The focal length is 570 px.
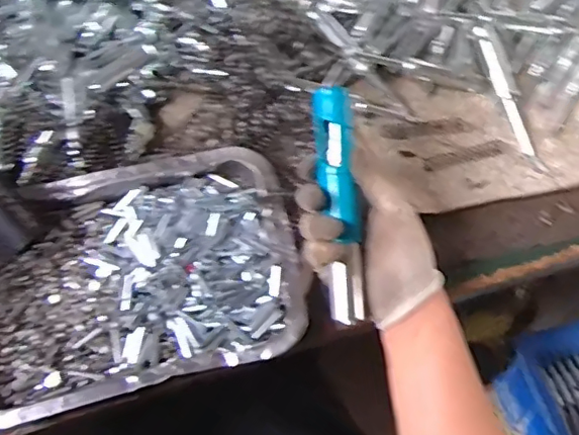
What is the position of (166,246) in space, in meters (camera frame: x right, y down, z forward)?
(-0.099, 0.023, 0.469)

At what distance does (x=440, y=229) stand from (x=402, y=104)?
0.14m

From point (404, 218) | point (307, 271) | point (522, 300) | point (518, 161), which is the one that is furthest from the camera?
point (522, 300)

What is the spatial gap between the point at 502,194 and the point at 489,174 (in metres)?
0.02

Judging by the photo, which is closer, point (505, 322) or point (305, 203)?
point (305, 203)

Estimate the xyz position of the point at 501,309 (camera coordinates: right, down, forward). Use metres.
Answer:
(0.327, 0.141, 0.867)

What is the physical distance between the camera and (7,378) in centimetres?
44.4

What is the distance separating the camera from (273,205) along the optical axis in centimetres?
48.9

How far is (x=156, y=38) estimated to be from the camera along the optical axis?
0.56 metres

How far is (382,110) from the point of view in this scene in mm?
538

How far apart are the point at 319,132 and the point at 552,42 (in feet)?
0.94

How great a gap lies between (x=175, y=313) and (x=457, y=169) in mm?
278

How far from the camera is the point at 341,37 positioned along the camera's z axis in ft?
1.80

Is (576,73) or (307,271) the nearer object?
(307,271)

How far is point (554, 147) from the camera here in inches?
20.58

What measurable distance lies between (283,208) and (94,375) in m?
0.20

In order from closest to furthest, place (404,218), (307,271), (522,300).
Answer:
(404,218)
(307,271)
(522,300)

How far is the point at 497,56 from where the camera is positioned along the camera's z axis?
21.46 inches

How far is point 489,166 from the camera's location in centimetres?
51.8

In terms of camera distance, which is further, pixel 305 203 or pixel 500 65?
pixel 500 65

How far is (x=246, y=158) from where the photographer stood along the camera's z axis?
19.39 inches

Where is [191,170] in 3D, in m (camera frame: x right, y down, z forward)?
(-0.084, -0.040, 0.498)

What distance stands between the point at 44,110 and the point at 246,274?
24.7 centimetres
